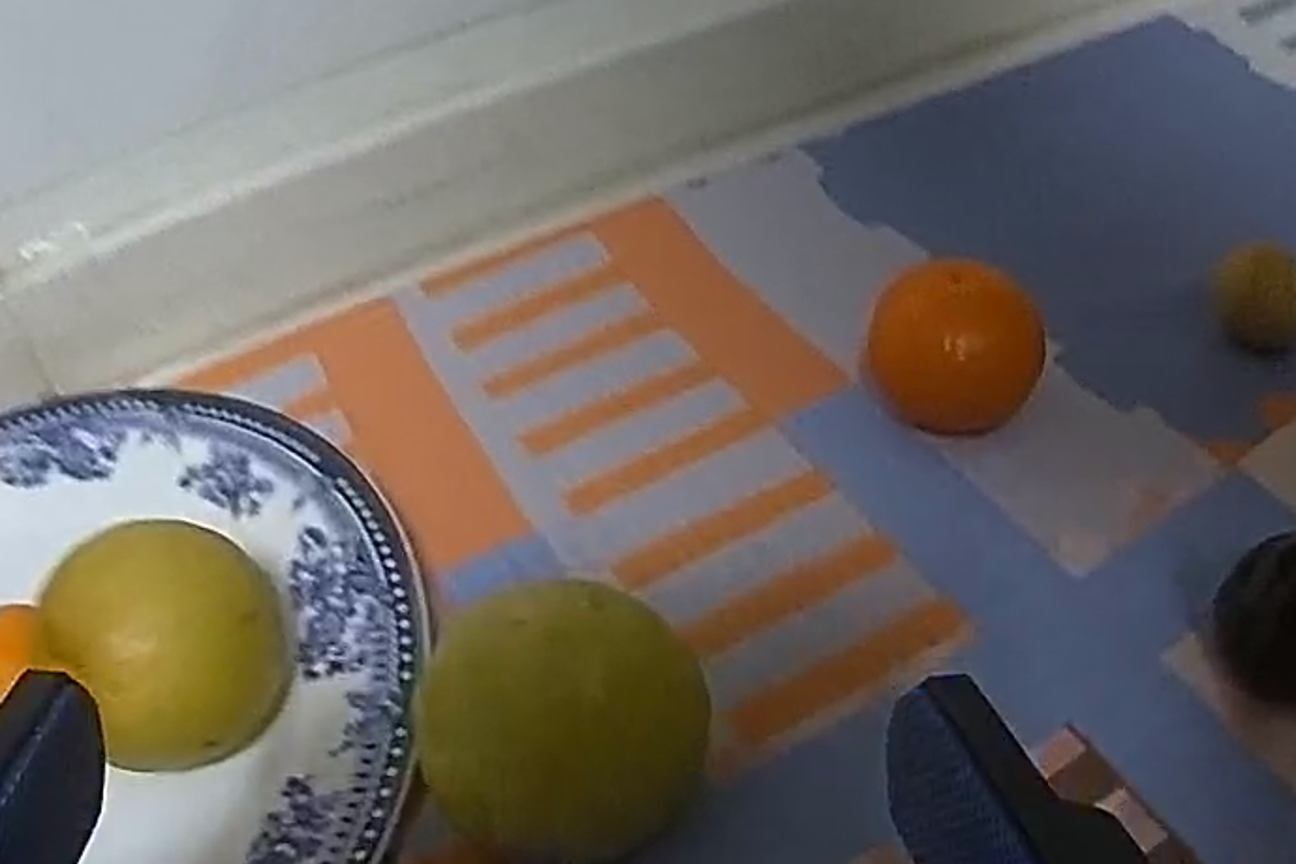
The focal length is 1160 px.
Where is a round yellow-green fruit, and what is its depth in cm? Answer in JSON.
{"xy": [564, 716], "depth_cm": 17.0}
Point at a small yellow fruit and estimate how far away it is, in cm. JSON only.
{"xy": [1263, 293], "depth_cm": 23.3}
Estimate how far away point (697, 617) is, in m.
0.226
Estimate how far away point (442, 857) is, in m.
0.194
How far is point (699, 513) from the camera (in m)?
0.248
